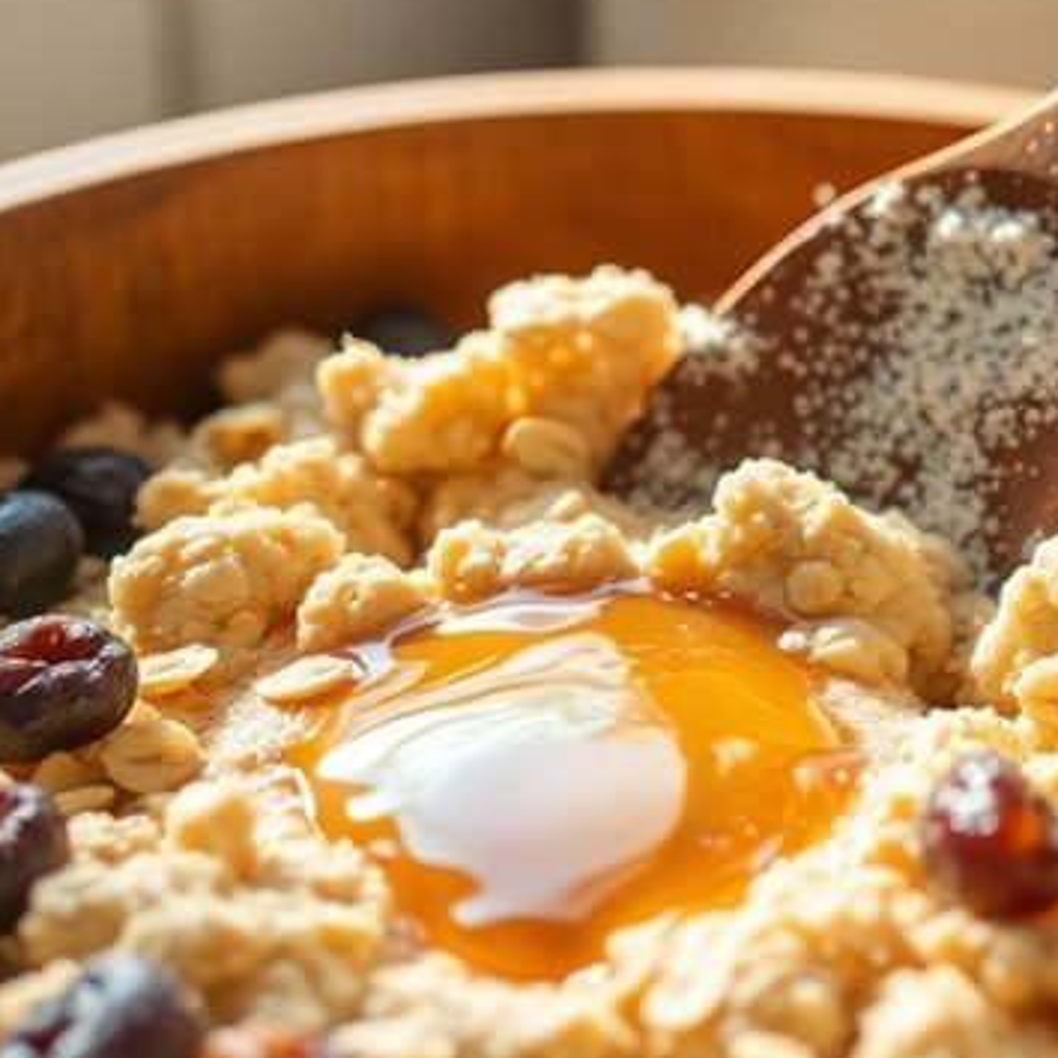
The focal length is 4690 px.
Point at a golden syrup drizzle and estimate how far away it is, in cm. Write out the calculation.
Location: (575, 766)
Edges: (315, 796), (844, 742)
Size in pixels = sqrt((844 - 315)**2 + (796 - 742)**2) = 532 px
True size ~ 5.1 cm
Distance = focal length * true size / size in pixels = 4690 * 5.1 / 532 = 45.0 cm
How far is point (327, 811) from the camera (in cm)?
44.4
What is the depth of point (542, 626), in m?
0.47
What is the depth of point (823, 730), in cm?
45.5
